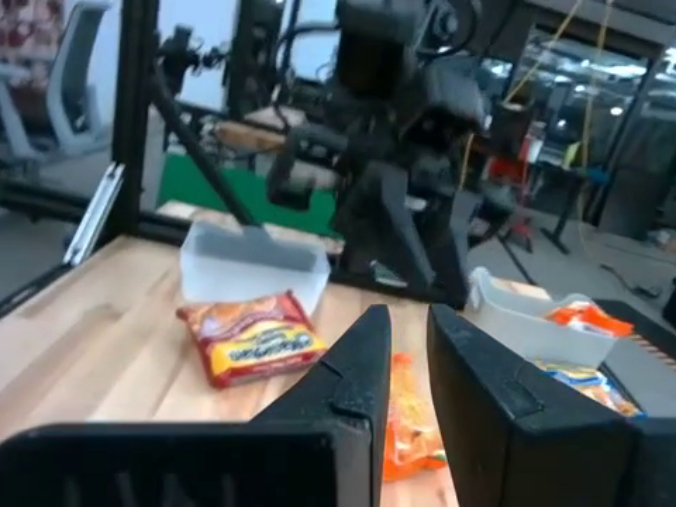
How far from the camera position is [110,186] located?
647mm

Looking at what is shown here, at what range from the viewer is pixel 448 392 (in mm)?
84

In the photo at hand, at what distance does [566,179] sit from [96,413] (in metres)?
4.360

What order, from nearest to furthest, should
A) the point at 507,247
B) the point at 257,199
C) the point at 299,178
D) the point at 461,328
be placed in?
1. the point at 461,328
2. the point at 299,178
3. the point at 257,199
4. the point at 507,247

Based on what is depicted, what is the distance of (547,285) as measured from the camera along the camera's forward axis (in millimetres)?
3255

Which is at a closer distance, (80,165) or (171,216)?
(171,216)

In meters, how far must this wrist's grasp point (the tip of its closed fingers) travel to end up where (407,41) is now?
0.253

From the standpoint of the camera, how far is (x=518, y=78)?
420.6 centimetres

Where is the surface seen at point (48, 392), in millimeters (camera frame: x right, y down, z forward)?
(-242, 117, 404)

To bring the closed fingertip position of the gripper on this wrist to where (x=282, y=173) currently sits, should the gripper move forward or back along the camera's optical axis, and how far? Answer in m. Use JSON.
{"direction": "forward", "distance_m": 0.161}

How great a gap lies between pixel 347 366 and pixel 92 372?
434 mm

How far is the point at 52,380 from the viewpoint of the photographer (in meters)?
0.416

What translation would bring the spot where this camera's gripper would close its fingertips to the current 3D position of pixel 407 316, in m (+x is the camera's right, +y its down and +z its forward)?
(0.084, 0.074, 0.561)

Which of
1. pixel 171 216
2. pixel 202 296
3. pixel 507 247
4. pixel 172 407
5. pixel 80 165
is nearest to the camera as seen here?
pixel 172 407

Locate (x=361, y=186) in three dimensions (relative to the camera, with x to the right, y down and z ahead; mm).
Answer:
(14, -40, 272)

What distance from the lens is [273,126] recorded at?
174.3cm

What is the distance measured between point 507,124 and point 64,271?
3588mm

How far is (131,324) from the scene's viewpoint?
51.2 cm

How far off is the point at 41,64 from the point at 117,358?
2.040 meters

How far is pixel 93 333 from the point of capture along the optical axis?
1.588 ft

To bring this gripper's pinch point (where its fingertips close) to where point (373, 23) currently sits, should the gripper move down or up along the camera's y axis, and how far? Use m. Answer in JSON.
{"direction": "up", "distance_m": 0.168}

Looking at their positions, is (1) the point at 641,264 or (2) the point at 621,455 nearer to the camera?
(2) the point at 621,455

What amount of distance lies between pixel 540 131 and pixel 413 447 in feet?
12.298

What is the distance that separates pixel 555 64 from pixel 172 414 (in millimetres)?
4697

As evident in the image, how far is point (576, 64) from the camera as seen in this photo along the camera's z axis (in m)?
4.104

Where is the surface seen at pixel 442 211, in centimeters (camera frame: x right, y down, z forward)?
(7.1, -2.8, 30.2)

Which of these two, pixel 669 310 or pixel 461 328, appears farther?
pixel 669 310
